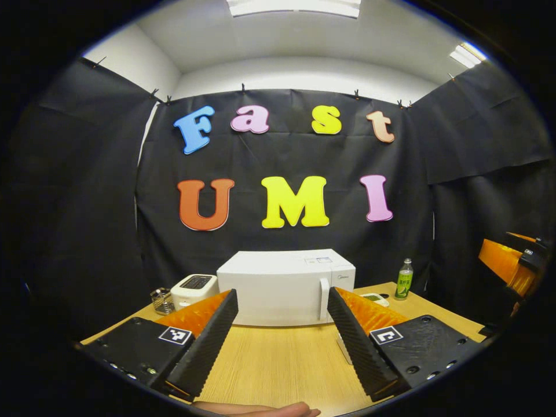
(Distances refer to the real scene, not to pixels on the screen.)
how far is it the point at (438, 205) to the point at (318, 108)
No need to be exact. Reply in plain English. approx 969 mm
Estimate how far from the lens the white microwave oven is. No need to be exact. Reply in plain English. Looks like 454 mm.
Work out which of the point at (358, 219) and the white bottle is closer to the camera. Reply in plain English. The camera can't see the white bottle from here.
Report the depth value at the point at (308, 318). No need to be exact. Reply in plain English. The point at (308, 318) sits about 456 mm away.
